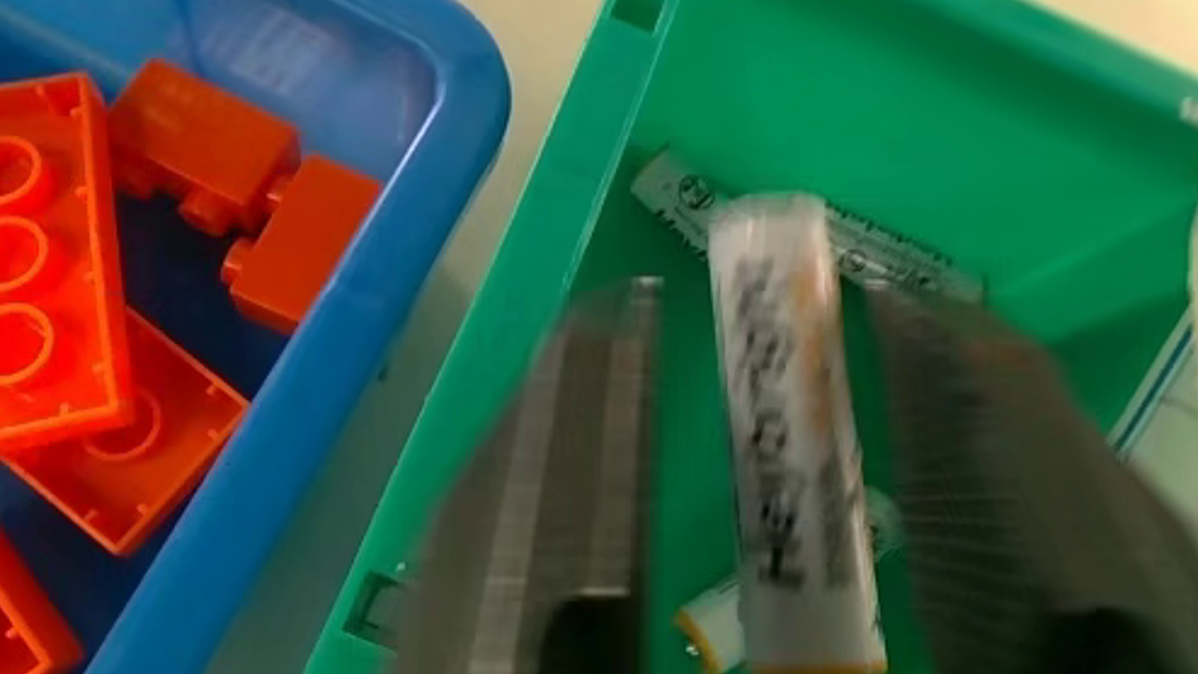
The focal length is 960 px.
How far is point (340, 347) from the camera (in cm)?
13.0
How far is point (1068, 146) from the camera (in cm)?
16.0
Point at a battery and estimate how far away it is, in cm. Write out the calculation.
Location: (806, 561)
Endpoints: (734, 447), (854, 432)
Size in the image = √((854 − 734)² + (447 − 432)²) = 121 px
Actual size ≈ 1.3 cm
Distance = focal length × actual size ÷ size in the image = 960 × 1.3 ÷ 121 = 10.3 cm
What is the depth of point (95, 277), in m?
0.157
